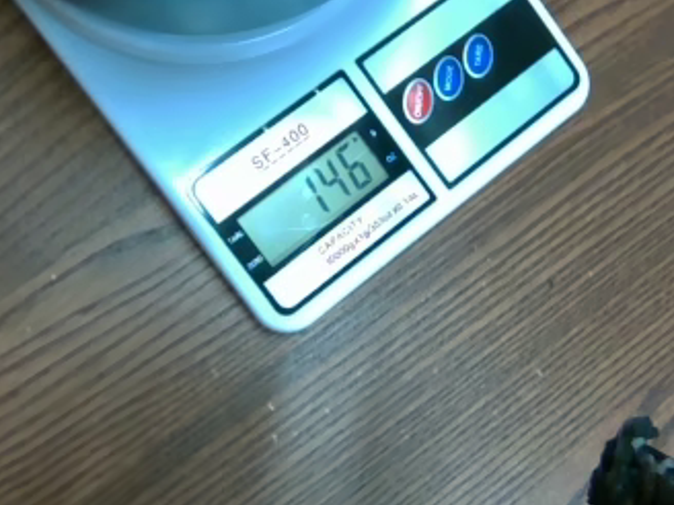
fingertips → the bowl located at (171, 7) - 110 millimetres
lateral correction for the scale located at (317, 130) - right by 9 millimetres
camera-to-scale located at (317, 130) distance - 226 millimetres
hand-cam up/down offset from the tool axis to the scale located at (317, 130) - up by 5 millimetres
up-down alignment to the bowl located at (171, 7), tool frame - up by 52 millimetres
